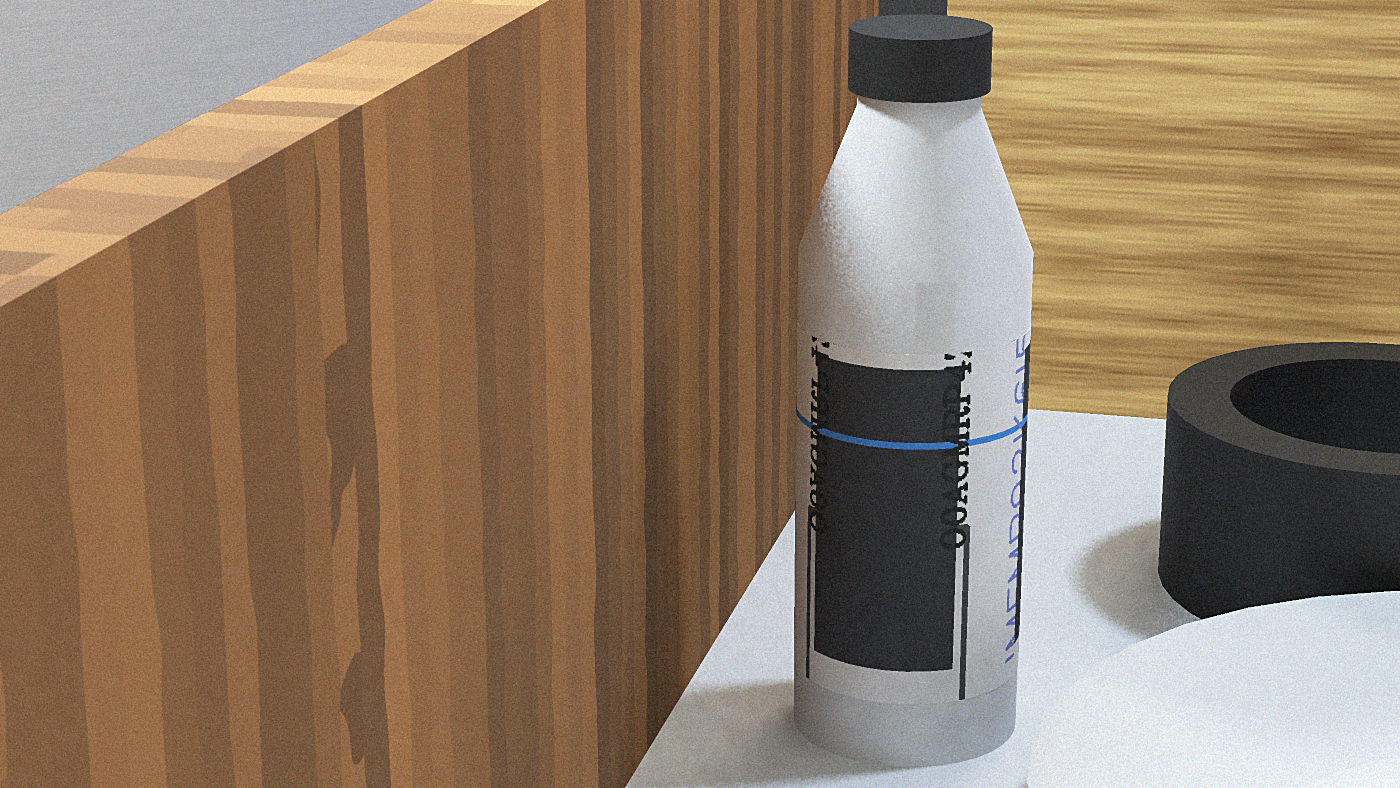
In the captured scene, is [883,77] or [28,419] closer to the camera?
[28,419]

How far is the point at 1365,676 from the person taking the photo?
59.4 cm

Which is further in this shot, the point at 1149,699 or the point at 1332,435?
the point at 1332,435

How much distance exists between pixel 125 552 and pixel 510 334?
0.499 ft

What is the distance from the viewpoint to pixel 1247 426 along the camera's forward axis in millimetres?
650

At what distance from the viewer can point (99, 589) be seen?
0.32m

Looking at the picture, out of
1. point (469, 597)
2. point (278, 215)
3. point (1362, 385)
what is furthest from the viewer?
point (1362, 385)

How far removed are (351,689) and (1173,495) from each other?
1.031ft

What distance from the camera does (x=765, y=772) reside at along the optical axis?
1.897ft

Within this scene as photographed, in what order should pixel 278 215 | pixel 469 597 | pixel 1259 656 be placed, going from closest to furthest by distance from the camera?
pixel 278 215
pixel 469 597
pixel 1259 656

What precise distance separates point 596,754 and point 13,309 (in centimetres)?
27.3

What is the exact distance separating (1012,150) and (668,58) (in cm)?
53.4

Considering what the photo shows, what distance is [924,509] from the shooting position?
562 millimetres

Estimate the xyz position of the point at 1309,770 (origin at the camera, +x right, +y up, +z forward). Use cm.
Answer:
(13.0, -8.0, 56.7)

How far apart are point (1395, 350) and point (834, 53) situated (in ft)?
0.57

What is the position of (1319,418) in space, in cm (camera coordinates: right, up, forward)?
(16.5, -0.7, 70.7)

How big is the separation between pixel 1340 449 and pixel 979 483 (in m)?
0.12

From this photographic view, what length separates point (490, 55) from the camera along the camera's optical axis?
0.45m

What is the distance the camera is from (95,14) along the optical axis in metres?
3.16

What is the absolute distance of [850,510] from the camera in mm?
567

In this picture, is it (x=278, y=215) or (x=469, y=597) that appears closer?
(x=278, y=215)

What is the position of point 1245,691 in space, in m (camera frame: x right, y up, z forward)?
(0.120, -0.065, 0.583)

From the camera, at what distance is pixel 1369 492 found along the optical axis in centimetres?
62.0
